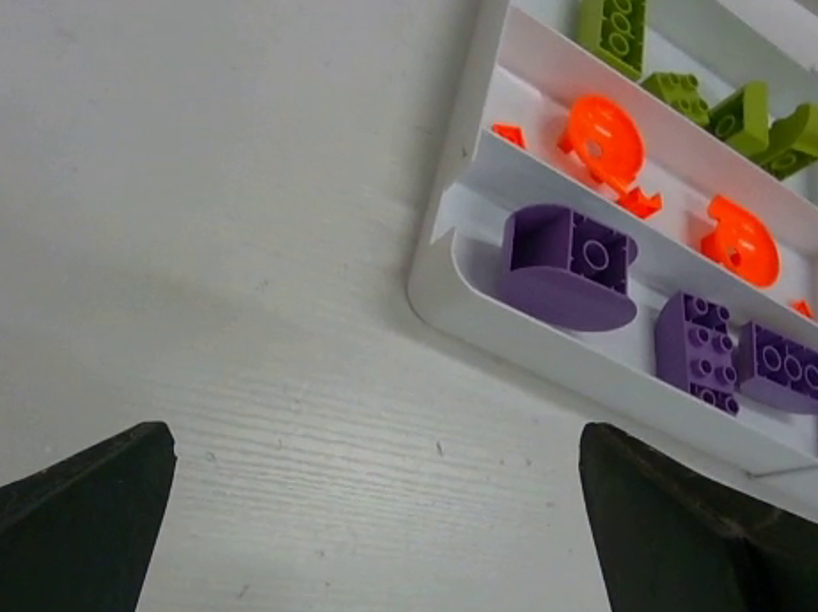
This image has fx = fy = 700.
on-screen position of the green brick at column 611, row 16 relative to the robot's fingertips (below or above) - above
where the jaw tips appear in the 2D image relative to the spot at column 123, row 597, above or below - above
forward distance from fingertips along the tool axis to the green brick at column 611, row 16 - 30cm
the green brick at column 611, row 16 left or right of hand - right
